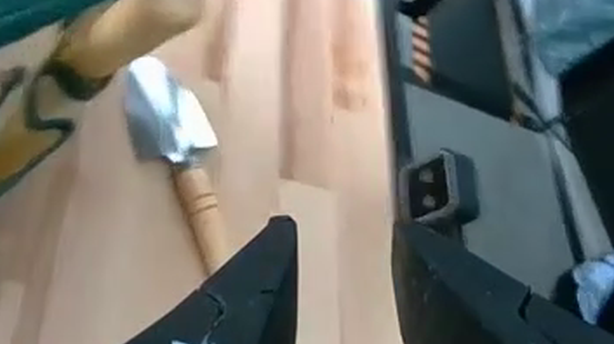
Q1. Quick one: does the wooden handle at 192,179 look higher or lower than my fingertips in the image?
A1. In the image, the wooden handle at 192,179 appears higher than the fingertips.

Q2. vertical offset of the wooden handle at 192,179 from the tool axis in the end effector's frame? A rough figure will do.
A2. Move 3 inches down.

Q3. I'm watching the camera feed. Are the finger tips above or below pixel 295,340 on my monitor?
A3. The finger tips appear above pixel 295,340 in the picture.

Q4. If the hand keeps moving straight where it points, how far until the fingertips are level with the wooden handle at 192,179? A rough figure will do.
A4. About 8 inches, forward only.

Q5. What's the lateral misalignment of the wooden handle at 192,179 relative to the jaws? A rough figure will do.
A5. It's 3 inches to the left.

